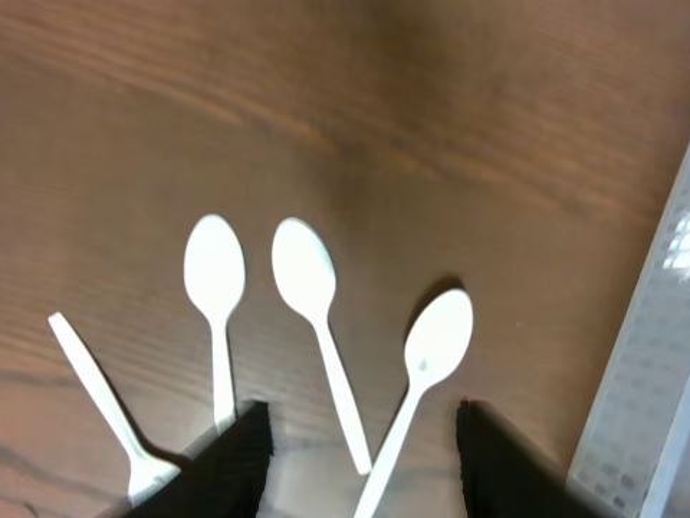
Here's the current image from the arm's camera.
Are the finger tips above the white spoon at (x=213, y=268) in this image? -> no
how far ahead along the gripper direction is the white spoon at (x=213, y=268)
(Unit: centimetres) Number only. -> 19.1
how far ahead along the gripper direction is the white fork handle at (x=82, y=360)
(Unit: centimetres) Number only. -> 15.9
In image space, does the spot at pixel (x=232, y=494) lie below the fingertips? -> yes
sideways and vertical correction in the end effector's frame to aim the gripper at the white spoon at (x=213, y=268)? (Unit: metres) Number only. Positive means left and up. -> [0.091, -0.062]
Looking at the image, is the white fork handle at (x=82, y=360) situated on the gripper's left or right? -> left
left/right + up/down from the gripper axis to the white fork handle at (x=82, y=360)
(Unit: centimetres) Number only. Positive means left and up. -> [17.0, -11.0]
